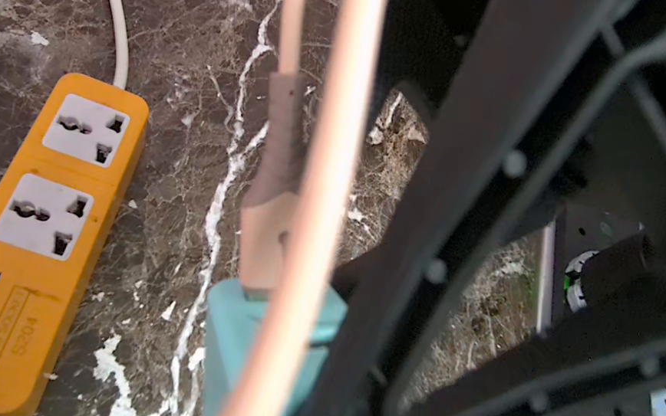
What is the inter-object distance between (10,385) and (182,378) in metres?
0.078

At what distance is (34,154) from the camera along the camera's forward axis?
0.239 m

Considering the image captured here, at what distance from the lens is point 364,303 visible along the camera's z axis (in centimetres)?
6.8

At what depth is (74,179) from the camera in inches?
9.50

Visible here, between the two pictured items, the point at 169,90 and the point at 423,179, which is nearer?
the point at 423,179

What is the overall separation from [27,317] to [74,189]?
0.196 feet

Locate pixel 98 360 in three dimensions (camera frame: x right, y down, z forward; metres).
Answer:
(-0.113, 0.068, 0.241)

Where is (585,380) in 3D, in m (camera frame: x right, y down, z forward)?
(0.034, 0.022, 0.074)

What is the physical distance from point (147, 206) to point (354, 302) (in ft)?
0.790

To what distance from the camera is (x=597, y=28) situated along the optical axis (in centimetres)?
5.4

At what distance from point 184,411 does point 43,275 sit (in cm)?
8.9

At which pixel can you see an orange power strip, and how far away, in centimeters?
[28,289], 21.3 centimeters

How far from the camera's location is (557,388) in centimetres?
7.4

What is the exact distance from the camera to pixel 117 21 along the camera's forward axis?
32.2cm

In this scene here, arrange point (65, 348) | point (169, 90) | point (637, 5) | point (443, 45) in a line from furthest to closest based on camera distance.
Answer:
point (169, 90) → point (65, 348) → point (443, 45) → point (637, 5)

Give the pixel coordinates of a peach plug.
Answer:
(272, 175)

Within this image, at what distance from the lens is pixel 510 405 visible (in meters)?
0.072

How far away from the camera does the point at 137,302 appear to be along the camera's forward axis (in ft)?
0.850

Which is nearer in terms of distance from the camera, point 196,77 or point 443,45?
point 443,45
